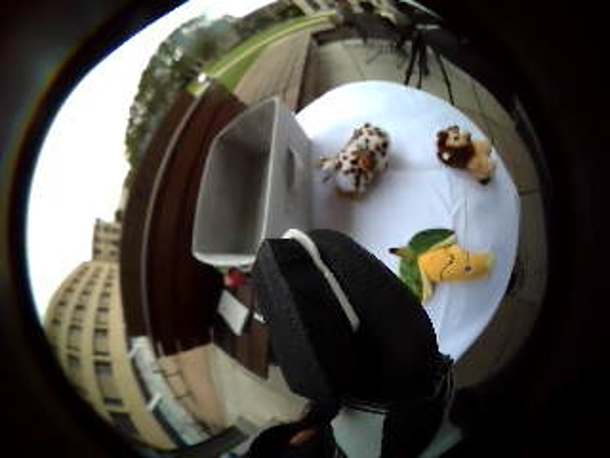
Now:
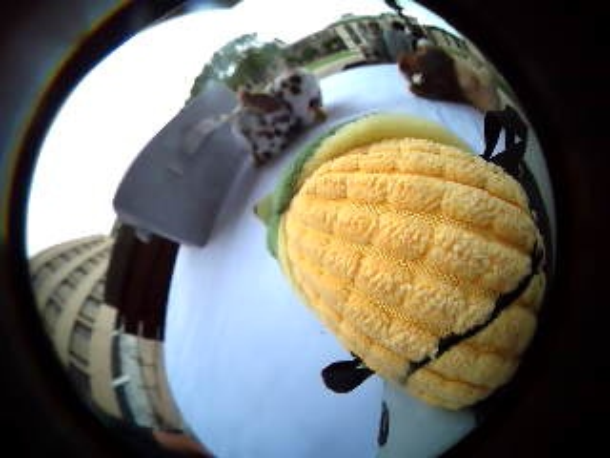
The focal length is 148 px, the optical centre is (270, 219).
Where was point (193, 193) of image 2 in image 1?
[303, 217]
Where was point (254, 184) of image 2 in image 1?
[344, 207]
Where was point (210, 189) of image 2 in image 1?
[307, 211]
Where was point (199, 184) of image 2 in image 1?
[303, 209]
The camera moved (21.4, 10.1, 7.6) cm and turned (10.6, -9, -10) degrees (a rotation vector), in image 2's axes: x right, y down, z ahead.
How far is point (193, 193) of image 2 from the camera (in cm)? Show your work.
Match in image 1: (303, 217)
Lens distortion: too large to triangulate
Depth by eye ≈ 19.6 cm
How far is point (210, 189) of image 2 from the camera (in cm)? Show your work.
Match in image 1: (307, 211)
Lens distortion: small
Without the rotation = (307, 211) rotated by (-10.6, 9, 10) degrees = (332, 248)
Parallax in x = 332 − 210 = 122 px
Pixels from centre = 332 − 270 = 62 px
Depth = (focal length × move right − pixels from centre × move ahead) / parallax = (148 × 21.4 − 62 × 7.6) / 122 = (3167.2 − 471.2) / 122 = 2696 / 122 = 22.1 cm
